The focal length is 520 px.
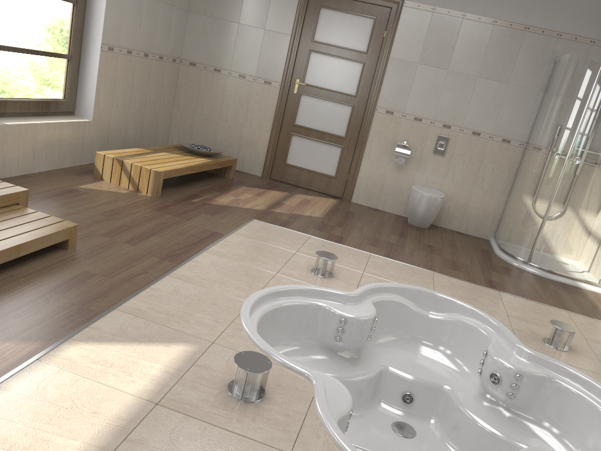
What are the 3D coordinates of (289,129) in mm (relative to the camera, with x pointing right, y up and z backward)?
(-121, 1069, -5799)

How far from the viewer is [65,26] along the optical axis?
427 cm

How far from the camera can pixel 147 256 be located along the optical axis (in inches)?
120

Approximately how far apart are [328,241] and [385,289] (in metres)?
0.84

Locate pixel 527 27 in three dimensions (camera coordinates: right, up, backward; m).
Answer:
(2.19, 1.90, -5.02)

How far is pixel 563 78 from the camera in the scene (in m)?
4.55

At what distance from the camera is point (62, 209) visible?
3473 millimetres

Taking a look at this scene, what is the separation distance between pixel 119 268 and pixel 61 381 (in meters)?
1.04

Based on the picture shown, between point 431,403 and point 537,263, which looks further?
point 537,263

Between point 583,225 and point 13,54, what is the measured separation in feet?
15.6

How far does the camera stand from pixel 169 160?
467 centimetres

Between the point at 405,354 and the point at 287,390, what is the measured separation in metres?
1.58

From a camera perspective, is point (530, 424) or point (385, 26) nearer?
point (530, 424)

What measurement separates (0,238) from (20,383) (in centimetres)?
100

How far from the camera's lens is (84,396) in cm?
178

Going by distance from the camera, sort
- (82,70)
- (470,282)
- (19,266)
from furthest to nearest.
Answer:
(82,70) > (470,282) > (19,266)

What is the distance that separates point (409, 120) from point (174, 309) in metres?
3.74

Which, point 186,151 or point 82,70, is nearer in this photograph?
point 82,70

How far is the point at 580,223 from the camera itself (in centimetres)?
447

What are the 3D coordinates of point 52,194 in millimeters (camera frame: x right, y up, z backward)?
(-1780, 225, -3736)

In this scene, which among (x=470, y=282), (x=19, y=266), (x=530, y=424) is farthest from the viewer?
(x=470, y=282)

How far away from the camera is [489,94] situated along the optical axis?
17.1 feet

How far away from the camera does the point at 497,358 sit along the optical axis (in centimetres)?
295
